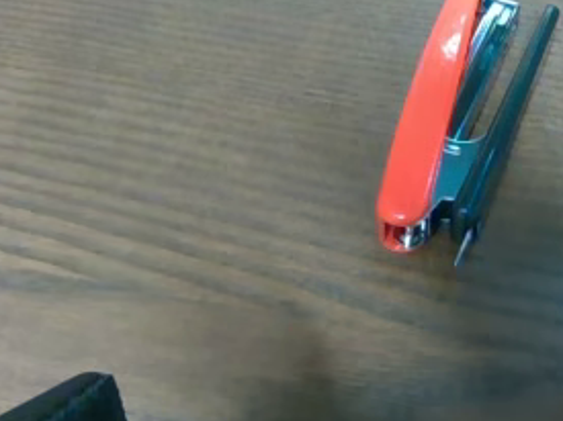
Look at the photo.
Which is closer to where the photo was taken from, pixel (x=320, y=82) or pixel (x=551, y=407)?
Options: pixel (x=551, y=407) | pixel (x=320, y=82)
pixel (x=551, y=407)
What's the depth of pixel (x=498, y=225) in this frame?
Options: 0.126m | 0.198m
0.198m
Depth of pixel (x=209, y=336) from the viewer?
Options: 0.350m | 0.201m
0.201m
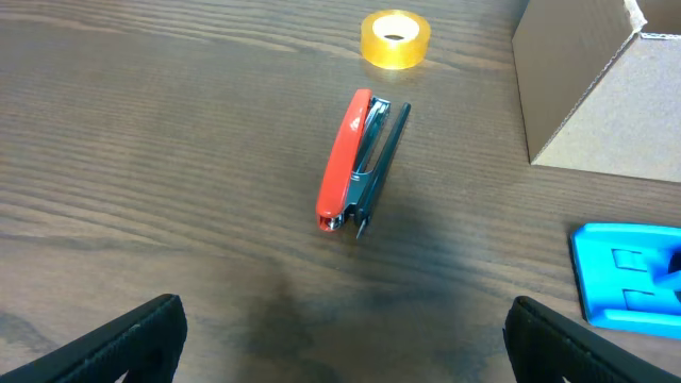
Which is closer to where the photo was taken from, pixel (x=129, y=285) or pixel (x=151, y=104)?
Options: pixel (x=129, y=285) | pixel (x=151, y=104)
pixel (x=129, y=285)
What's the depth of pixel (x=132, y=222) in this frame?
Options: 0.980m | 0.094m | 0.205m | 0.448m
0.205m
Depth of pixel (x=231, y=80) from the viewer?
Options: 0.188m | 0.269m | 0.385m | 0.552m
0.269m
